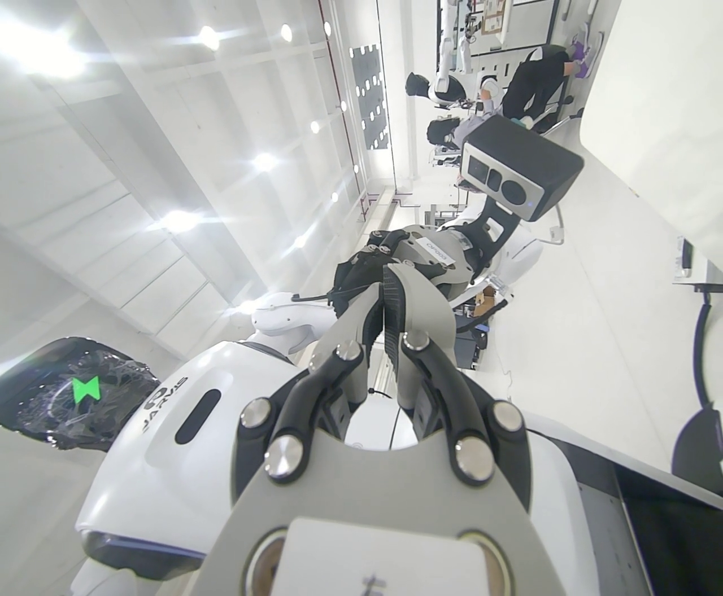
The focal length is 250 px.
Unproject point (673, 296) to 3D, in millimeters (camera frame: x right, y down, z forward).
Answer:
(1152, 70, 1001)

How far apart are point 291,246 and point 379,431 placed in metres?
4.63

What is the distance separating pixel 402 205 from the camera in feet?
21.78

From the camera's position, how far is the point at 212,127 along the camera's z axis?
313.8cm

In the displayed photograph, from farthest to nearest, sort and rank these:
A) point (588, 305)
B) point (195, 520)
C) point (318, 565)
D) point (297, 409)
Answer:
point (588, 305)
point (195, 520)
point (297, 409)
point (318, 565)

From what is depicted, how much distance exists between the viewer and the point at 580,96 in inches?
76.16

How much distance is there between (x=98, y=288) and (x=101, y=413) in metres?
3.22

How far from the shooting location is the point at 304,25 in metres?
4.18

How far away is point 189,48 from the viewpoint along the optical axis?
2835mm

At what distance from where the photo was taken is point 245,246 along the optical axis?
3756mm

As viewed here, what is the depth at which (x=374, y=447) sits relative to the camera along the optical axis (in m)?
0.32

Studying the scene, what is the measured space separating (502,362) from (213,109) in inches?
197.19

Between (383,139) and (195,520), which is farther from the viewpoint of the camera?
(383,139)

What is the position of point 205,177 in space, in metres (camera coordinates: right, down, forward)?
(-2.216, -1.268, 3.144)

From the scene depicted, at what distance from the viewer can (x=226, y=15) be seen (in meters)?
3.11

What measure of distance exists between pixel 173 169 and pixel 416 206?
493.1 cm

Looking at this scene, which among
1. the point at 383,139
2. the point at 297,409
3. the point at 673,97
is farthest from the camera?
the point at 383,139

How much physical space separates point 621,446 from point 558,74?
247.1 centimetres

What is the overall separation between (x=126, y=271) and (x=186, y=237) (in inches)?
26.67

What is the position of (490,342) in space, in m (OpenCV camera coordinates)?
(1.865, 1.103, 4.360)

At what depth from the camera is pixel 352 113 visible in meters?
5.40

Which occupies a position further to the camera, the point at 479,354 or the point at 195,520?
the point at 479,354
